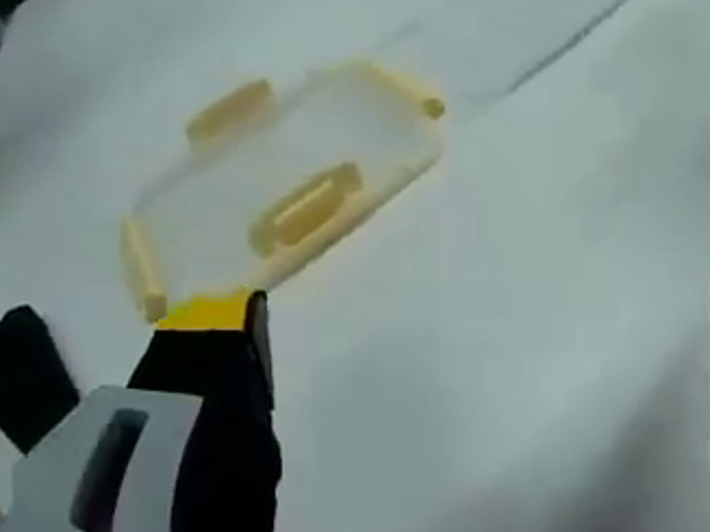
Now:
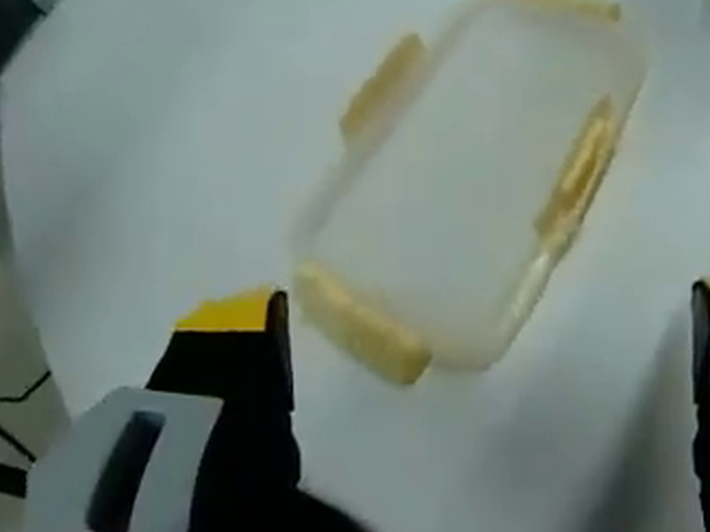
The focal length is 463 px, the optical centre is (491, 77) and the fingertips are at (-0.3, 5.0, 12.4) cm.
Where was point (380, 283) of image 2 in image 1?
[166, 250]
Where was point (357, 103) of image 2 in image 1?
[200, 119]
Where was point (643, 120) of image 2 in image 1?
[403, 204]
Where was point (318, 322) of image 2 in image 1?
[122, 263]
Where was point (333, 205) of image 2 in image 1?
[167, 190]
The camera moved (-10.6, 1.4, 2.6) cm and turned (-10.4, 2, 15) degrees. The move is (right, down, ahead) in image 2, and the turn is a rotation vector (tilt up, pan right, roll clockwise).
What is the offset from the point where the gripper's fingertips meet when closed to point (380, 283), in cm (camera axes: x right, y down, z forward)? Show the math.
Match in image 1: (166, 250)
Lens distortion: too large to triangulate
Depth: about 17.2 cm
Right of the camera: about -4.6 cm
Down from the camera: about 8.4 cm
From the fingertips = (right, down, depth) - fingertips = (-4.6, 8.4, 17.2) - (-0.3, 5.0, 12.4) = (-4.3, 3.4, 4.8) cm
Is that point where the fingertips would close? no
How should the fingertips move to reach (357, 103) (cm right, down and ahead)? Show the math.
Match in image 1: (200, 119)
Lens distortion: too large to triangulate
Depth: about 19.2 cm
Right of the camera: about -5.8 cm
Down from the camera: about 1.1 cm
From the fingertips = (right, down, depth) - fingertips = (-5.8, 1.1, 19.2) - (-0.3, 5.0, 12.4) = (-5.5, -3.9, 6.8) cm
Is that point where the fingertips would close? no
